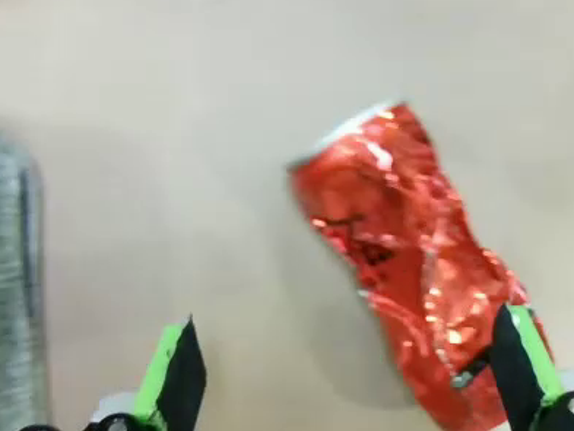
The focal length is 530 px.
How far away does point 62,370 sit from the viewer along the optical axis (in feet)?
0.666

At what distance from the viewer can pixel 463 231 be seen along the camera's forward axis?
0.557ft

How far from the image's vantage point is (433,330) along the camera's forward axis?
0.563ft

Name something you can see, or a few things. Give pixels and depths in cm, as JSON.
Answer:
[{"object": "crushed red can", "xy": [411, 263], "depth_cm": 17.4}]

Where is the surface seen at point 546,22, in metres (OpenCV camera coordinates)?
(0.125, -0.093, 0.227)

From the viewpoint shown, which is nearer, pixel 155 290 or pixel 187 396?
pixel 187 396

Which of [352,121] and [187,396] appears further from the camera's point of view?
[352,121]

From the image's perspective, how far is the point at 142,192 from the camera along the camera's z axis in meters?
0.209

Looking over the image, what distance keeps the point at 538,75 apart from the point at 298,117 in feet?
0.379

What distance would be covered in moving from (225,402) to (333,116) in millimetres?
125

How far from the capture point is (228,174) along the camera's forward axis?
212 mm

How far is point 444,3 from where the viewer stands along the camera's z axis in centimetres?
22.3

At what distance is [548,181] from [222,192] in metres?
0.144

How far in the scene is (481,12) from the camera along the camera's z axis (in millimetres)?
224

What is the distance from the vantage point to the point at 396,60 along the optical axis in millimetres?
219

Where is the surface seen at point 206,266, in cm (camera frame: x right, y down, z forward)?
(-3.2, 2.0, 20.9)

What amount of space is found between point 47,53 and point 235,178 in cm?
9.9
